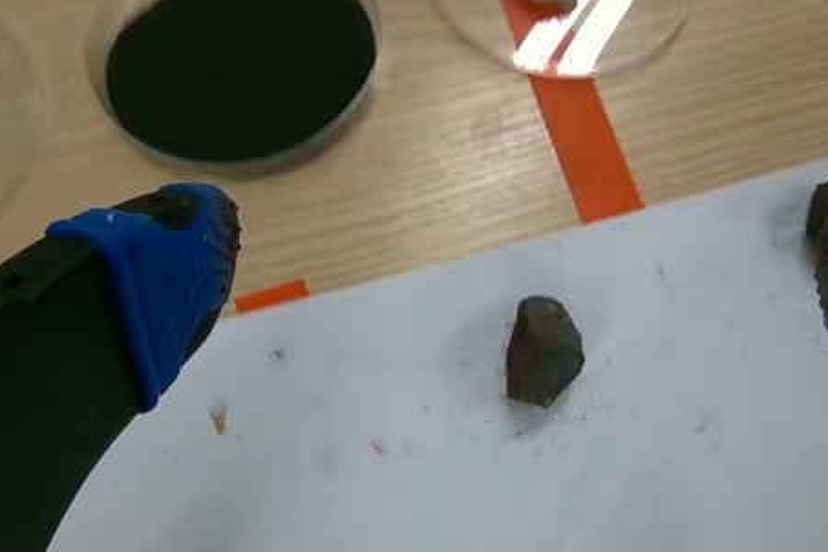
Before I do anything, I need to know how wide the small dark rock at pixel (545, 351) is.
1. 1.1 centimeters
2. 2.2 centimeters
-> 2
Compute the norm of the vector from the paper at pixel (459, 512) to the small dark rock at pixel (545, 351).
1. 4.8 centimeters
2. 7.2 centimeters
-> 1
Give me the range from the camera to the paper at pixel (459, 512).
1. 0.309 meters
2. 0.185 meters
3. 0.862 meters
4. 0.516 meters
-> 2
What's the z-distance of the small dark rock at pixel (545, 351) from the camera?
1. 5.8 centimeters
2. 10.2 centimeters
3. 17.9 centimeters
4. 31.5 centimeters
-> 3
